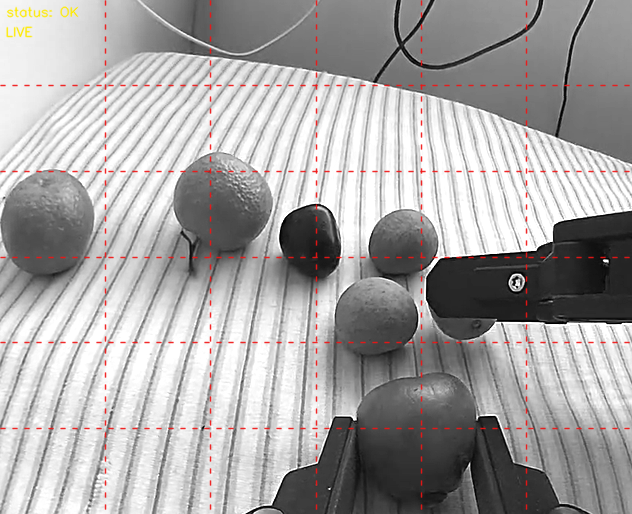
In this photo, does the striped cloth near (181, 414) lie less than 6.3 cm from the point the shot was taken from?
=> No.
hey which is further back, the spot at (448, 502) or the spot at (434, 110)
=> The spot at (434, 110).
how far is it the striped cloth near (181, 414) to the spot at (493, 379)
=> 10.1 cm.
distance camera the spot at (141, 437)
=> 11.7 cm.
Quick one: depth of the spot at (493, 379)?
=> 14.6 cm.
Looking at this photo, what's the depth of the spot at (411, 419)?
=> 10.2 cm.
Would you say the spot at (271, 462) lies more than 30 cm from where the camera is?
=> No.
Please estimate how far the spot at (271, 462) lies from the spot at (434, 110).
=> 25.3 cm.
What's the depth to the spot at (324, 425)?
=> 12.6 cm.
